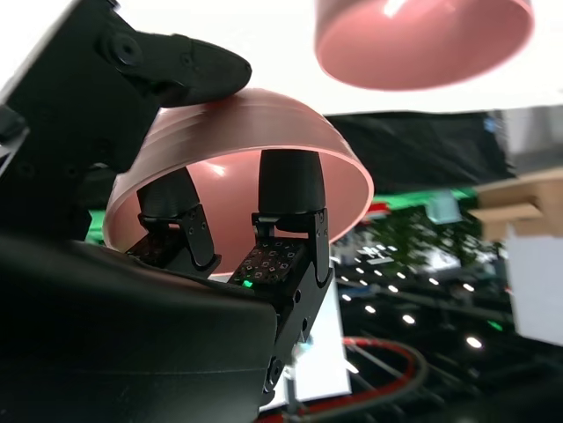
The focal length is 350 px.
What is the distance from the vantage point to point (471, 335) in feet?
14.074

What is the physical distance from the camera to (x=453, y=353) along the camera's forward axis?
4.136m

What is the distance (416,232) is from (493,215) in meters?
1.821

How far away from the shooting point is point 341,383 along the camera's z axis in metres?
2.085

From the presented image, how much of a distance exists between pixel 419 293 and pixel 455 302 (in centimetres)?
43.9

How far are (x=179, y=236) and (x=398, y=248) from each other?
416.0 centimetres

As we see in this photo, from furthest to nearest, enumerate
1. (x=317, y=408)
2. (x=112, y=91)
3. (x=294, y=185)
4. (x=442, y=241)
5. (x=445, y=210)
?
(x=442, y=241) > (x=317, y=408) > (x=445, y=210) > (x=294, y=185) > (x=112, y=91)

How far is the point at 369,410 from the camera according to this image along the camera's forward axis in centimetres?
335.9

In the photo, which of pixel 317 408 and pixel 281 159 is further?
pixel 317 408

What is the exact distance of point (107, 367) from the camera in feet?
0.188

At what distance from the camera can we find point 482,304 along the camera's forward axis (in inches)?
163.61

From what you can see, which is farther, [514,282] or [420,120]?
[514,282]

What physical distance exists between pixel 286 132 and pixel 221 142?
0.021 meters

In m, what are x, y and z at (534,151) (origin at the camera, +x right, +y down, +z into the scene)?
(1.205, -0.303, 1.650)

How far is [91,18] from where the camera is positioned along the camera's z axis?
0.226 ft

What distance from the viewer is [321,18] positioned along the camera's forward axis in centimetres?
22.0

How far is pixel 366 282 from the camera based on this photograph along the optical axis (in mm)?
4542

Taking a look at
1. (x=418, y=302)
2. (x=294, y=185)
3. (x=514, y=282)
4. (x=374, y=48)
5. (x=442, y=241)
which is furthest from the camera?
(x=418, y=302)

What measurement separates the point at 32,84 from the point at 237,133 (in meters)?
0.053

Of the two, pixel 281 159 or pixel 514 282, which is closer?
pixel 281 159

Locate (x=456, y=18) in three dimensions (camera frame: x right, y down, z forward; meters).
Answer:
(0.115, -0.130, 0.228)

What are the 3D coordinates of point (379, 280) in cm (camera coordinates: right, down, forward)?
(123.3, 85.6, 447.0)

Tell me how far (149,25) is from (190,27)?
2.8 centimetres
